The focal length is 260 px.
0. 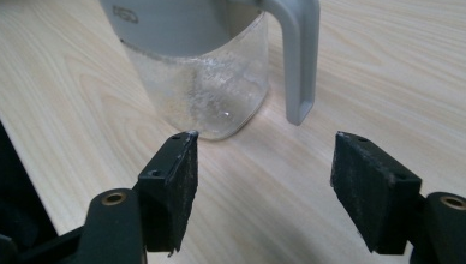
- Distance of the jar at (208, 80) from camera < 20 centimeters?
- yes
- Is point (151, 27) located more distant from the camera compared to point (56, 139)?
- no
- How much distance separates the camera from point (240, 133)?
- 17.3 centimeters
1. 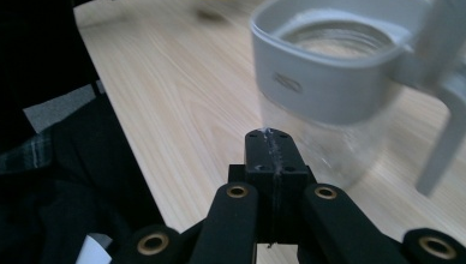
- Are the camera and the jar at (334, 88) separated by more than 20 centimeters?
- no
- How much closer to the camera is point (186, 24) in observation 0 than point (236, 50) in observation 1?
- 20.0 centimeters
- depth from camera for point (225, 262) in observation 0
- 12.6 centimeters
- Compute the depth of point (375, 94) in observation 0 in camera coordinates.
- 18.0 centimeters
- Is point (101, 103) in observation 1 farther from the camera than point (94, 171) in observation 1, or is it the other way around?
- point (101, 103) in observation 1
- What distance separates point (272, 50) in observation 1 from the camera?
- 11.8 centimeters
